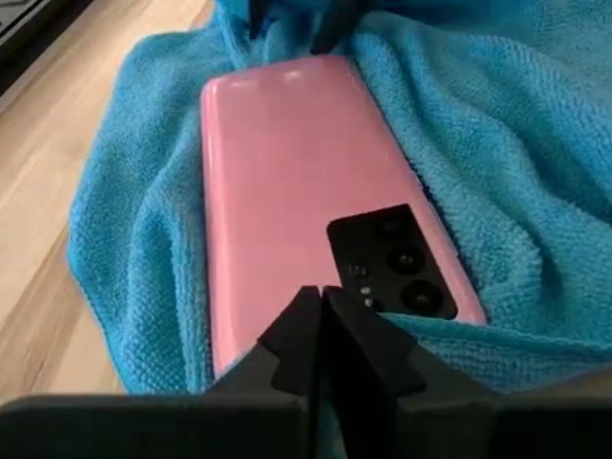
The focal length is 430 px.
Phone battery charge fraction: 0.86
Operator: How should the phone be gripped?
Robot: Grip it gently by its sides and avoid pressing on the camera lenses.
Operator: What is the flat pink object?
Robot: A phone
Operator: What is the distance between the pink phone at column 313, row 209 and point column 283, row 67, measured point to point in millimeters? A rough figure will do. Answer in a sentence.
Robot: I get 84 millimetres.
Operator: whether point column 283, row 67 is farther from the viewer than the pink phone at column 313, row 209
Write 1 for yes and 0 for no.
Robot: 1
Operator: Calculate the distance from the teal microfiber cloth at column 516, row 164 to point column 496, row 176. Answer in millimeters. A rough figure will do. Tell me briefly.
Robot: Best guess: 7 millimetres.
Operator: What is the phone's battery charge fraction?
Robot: The phone's battery charge fraction is 0.86.
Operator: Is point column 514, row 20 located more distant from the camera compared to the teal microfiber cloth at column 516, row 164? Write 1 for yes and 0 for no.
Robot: 1
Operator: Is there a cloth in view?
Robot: Yes, there is
